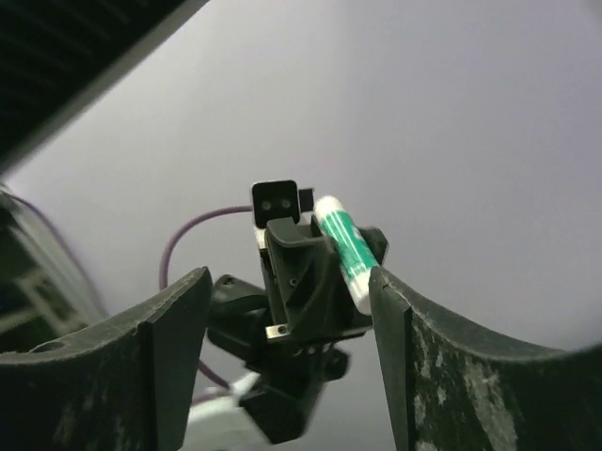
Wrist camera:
**Which is further into the scene, the spot at pixel [340, 270] or the spot at pixel [167, 154]?**
The spot at pixel [167, 154]

**Find the distance between the spot at pixel [560, 222] and the camera.**
651 millimeters

**How far does the spot at pixel [188, 192] lie from the point of view of this shot?**
689 millimeters

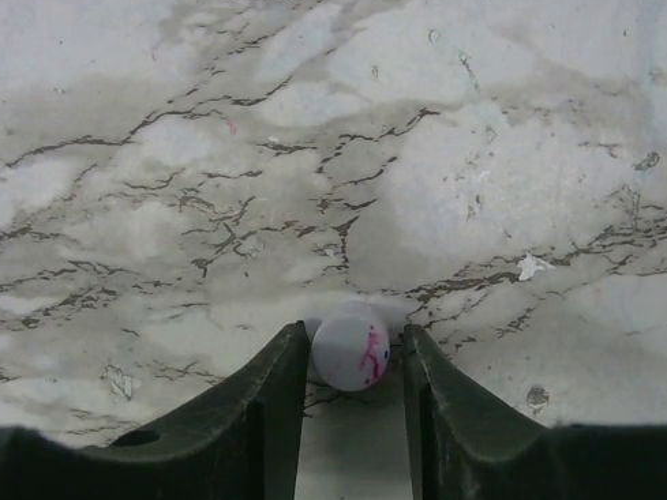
**Which is further into the scene, the spot at pixel [130, 497] or the spot at pixel [559, 32]?**
The spot at pixel [559, 32]

**Find the distance between the spot at pixel [482, 179] and the camera.**
148 millimeters

**How far does the spot at pixel [401, 319] lie from the point of view of this shot?**
152 millimeters

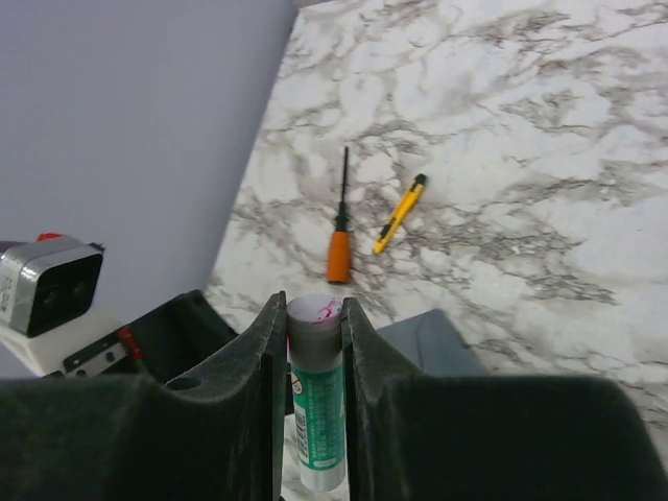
**Find the distance between the spot at pixel [54, 71] and the camera.**
510 millimeters

**How far does the spot at pixel [450, 74] lie from the point of view of this shot?**
468 millimeters

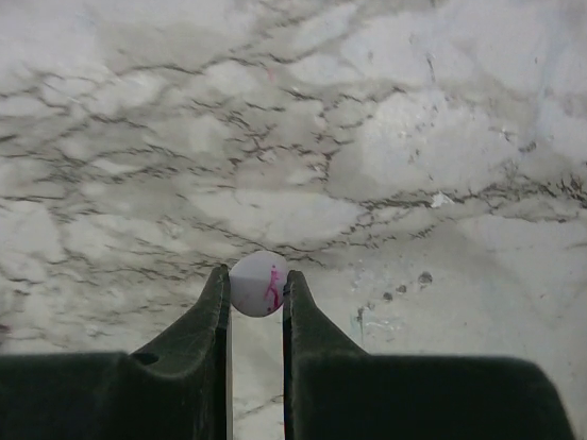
**Find the distance between the spot at pixel [485, 27] and the camera.**
175 millimeters

**How far does the spot at pixel [65, 119] lie from the point of view of this shot?**
183 millimeters

